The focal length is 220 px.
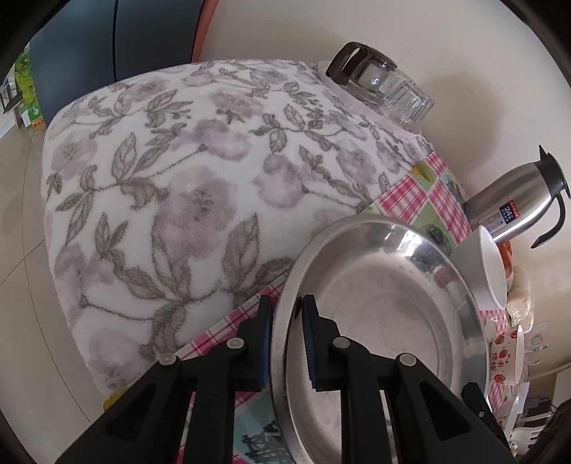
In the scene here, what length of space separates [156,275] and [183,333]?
41 mm

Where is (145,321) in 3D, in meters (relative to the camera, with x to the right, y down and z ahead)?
(-0.086, 0.047, 0.110)

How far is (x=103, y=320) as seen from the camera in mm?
98

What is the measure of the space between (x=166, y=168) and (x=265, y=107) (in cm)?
15.0

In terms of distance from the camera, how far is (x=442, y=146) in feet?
1.364

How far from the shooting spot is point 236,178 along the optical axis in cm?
17.3

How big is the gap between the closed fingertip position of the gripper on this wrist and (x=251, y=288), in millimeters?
25

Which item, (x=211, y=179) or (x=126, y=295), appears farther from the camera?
(x=211, y=179)

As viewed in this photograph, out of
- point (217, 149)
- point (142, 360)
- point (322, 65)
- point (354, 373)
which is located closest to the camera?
point (354, 373)

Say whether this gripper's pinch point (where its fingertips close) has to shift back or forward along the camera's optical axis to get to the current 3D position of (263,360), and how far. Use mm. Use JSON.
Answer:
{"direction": "back", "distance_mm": 57}

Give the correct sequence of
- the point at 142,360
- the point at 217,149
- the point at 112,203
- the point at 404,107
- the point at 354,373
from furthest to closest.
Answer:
the point at 404,107
the point at 217,149
the point at 112,203
the point at 142,360
the point at 354,373

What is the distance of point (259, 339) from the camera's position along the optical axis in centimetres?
8.3

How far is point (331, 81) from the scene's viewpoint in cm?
31.8

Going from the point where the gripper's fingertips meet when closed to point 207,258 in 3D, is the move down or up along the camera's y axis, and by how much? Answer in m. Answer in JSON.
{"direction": "up", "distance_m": 0.026}

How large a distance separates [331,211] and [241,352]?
15.1 cm

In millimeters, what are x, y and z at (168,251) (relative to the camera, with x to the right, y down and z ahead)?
(-78, 4, 132)

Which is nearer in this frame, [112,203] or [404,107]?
[112,203]

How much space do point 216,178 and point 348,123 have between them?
230mm

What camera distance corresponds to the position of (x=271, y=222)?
0.167 metres

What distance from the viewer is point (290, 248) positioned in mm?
164

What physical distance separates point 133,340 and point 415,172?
1.322ft

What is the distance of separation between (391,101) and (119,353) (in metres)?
0.512

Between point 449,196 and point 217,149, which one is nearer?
point 217,149

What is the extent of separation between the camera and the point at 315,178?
204 millimetres

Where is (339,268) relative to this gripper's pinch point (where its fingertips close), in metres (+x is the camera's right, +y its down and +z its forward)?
(0.041, -0.018, 0.025)

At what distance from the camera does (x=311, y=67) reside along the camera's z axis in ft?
1.177

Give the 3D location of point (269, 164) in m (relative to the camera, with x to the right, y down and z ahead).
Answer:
(-0.014, -0.075, 0.191)
